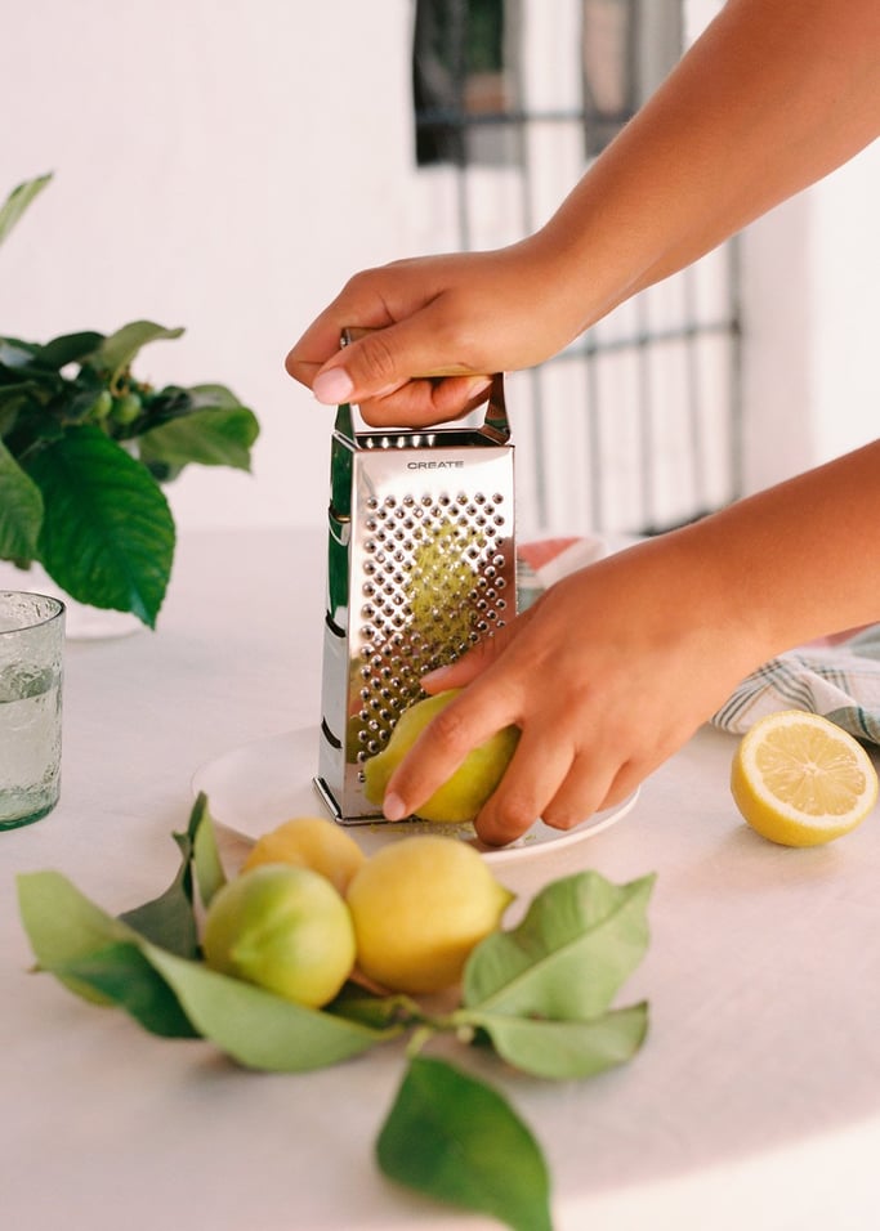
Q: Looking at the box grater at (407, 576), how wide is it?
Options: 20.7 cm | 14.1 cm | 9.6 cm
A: 9.6 cm
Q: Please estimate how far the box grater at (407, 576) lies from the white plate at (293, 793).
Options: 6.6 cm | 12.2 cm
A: 12.2 cm
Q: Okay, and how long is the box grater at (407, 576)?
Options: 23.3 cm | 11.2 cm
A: 23.3 cm
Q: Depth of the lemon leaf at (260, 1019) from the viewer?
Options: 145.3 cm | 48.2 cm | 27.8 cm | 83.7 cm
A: 83.7 cm
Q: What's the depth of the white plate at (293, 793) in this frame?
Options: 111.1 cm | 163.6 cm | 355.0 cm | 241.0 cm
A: 111.1 cm
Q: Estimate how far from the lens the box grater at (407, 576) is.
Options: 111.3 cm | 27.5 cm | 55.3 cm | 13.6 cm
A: 111.3 cm
